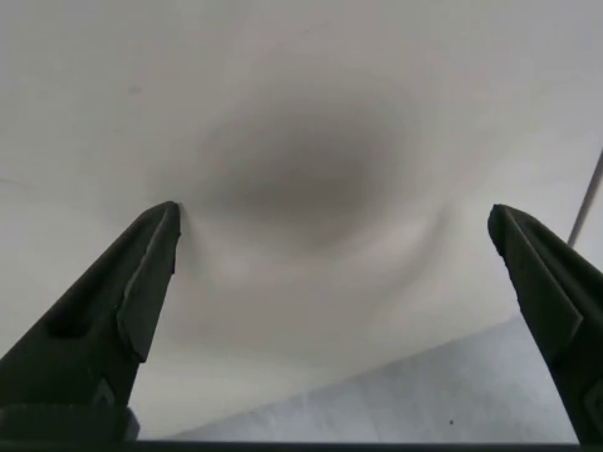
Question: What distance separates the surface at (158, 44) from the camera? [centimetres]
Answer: The depth is 8.4cm.

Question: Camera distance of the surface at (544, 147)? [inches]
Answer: Looks like 6.4in.

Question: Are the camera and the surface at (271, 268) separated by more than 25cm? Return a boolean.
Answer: false

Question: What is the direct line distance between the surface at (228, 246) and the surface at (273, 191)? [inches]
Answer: Roughly 1.4in in a straight line.

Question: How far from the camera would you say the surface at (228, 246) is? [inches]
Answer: It's roughly 6.3in from the lens.

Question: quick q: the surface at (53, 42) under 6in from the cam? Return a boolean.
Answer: true

